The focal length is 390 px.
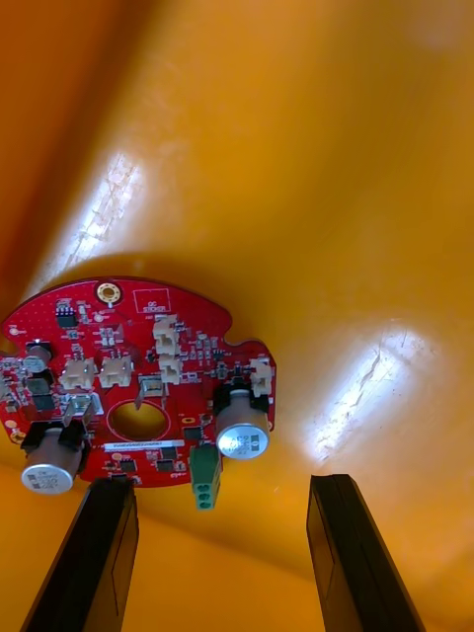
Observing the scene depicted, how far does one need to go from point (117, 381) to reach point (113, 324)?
1.7cm

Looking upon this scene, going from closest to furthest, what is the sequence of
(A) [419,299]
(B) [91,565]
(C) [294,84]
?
(B) [91,565], (C) [294,84], (A) [419,299]

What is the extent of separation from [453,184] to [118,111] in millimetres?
98

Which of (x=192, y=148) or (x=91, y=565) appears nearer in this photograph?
(x=91, y=565)

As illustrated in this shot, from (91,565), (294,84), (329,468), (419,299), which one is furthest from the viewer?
(329,468)

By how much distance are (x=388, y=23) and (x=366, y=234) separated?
5.4cm

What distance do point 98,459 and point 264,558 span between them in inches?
3.72

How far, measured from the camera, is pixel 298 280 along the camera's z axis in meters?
0.123

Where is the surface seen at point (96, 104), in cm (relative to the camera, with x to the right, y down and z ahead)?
(-3.5, -5.3, 10.1)

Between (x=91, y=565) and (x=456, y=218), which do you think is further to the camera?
(x=456, y=218)

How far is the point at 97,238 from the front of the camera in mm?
116

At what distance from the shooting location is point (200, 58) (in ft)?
0.325

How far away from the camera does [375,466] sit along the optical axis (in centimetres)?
15.5

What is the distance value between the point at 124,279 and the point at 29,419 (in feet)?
0.210

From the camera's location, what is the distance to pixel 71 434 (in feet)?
0.414

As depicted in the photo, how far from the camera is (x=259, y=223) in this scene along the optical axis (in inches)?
4.55

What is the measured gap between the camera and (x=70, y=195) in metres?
0.110

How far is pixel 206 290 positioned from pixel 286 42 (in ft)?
0.232

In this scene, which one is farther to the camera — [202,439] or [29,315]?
[202,439]

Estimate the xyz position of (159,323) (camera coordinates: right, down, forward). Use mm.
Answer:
(-19, 5, 106)

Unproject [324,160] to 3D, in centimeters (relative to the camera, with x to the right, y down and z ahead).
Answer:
(2.7, -4.1, 10.9)

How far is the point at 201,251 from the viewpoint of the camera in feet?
0.389

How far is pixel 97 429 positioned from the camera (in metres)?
0.132
